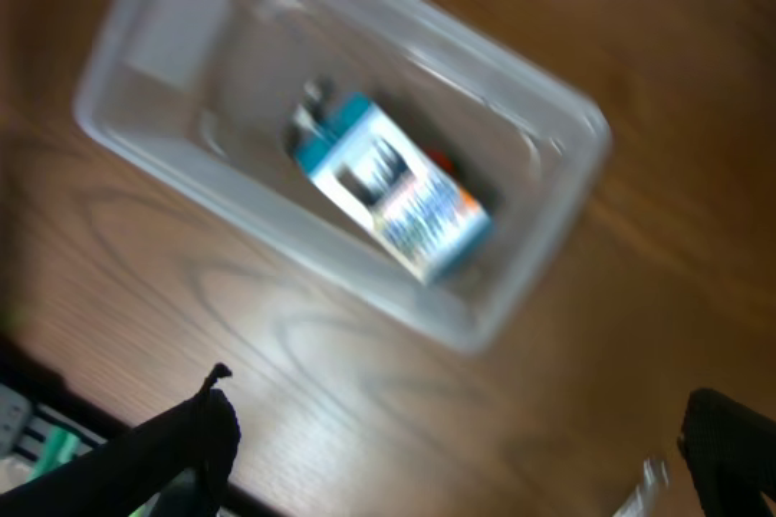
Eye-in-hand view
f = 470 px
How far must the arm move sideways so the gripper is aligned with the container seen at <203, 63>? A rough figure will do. Left by 0.22 meters.
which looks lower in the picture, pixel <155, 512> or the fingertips Pixel <155, 512>.
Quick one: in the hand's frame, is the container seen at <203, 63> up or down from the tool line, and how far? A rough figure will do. Up by 0.06 meters.
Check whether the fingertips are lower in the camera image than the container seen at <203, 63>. Yes.
